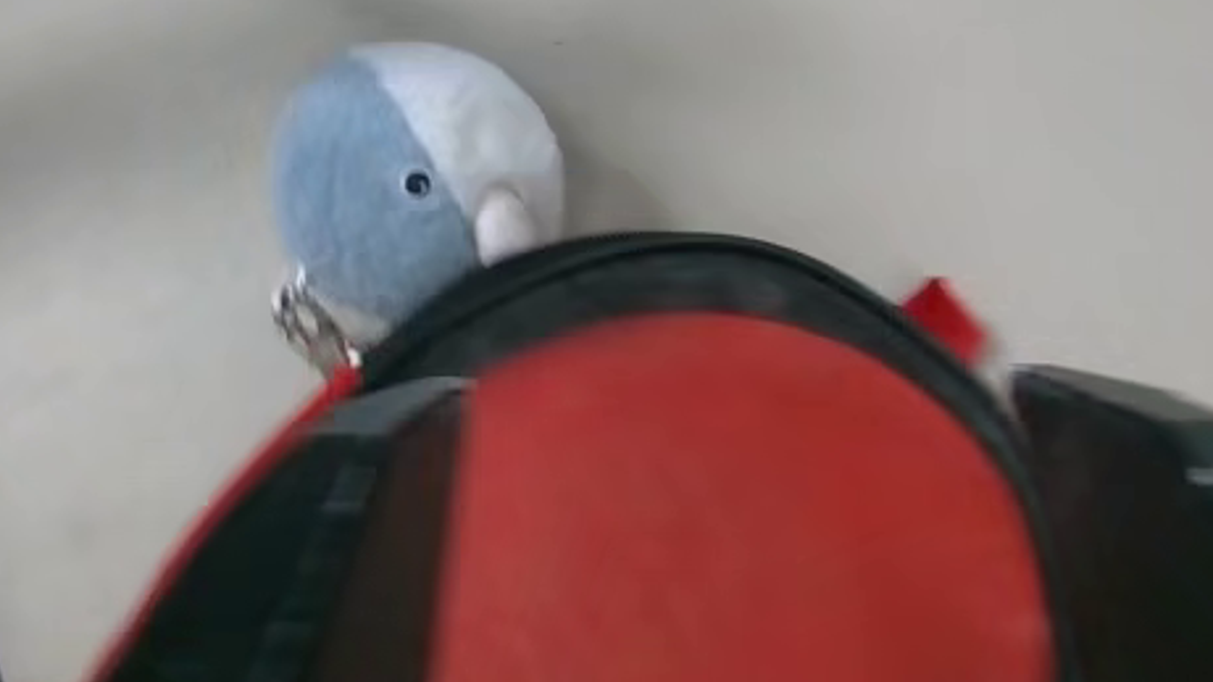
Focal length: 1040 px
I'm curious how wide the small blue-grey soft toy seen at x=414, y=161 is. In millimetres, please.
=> 67 millimetres.
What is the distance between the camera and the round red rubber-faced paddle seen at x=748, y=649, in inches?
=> 7.8 inches.
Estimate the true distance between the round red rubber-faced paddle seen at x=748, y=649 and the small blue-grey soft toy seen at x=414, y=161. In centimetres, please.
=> 12.6 centimetres.
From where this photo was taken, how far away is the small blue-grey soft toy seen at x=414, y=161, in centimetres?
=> 23.4 centimetres.
